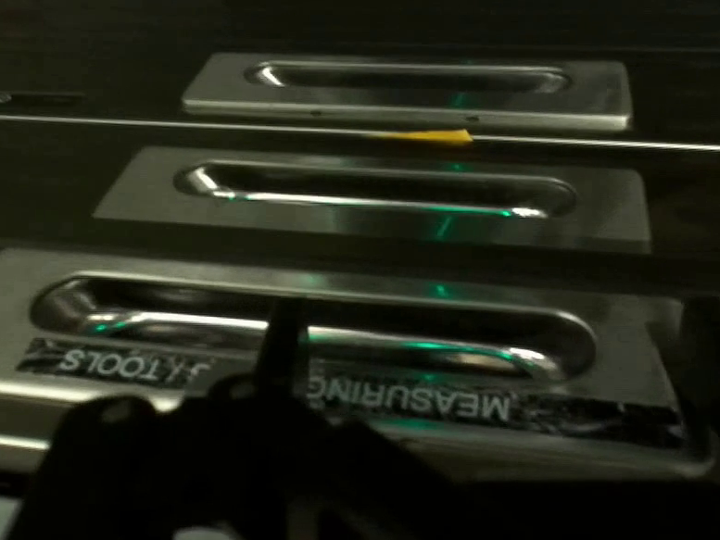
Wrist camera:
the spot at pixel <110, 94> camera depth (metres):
0.348
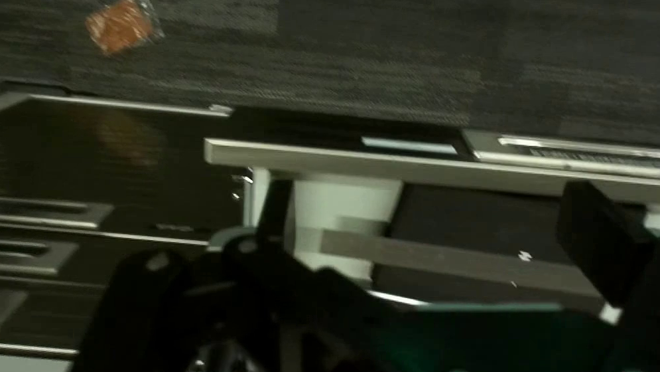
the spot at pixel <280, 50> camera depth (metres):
1.254
